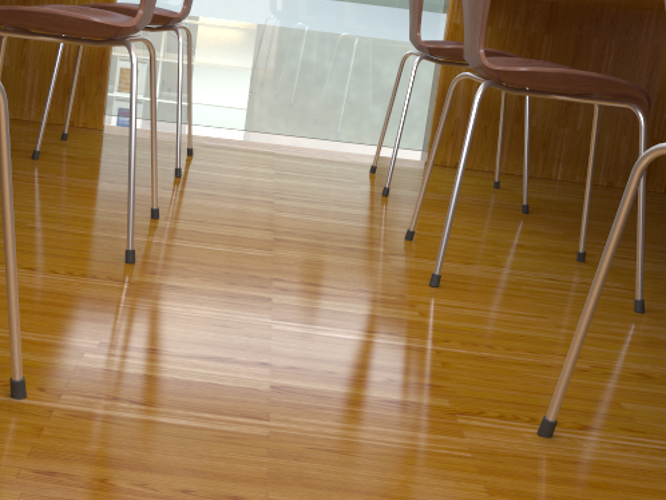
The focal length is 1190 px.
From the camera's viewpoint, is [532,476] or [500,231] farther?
[500,231]

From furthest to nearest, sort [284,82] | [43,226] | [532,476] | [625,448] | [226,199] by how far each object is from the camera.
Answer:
[284,82] > [226,199] > [43,226] > [625,448] > [532,476]

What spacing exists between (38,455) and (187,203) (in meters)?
1.47

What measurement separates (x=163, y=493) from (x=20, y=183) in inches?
62.0

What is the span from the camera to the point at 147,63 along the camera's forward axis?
3.71 metres

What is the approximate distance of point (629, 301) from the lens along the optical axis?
87.6 inches

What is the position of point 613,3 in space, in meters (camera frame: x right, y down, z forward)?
(0.75, -0.67, 3.26)

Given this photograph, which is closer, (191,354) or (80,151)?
(191,354)

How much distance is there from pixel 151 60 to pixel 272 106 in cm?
155

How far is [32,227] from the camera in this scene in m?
2.13

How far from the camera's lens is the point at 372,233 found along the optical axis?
2.54m

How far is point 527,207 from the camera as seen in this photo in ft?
10.1

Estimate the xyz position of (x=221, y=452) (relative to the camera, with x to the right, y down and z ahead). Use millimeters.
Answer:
(-115, 208, 1226)

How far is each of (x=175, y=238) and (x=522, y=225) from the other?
1019mm

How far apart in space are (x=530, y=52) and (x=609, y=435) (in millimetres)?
2474

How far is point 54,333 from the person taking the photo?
1533 millimetres

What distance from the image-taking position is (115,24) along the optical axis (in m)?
1.93

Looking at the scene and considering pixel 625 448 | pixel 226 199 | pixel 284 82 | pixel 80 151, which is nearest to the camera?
pixel 625 448

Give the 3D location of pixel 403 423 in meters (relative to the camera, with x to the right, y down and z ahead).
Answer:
(0.08, 0.20, 1.40)

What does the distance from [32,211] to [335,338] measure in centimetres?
84

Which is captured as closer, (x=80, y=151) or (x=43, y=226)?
(x=43, y=226)

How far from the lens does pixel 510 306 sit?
2.05 metres

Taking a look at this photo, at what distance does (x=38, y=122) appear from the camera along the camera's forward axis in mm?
3595
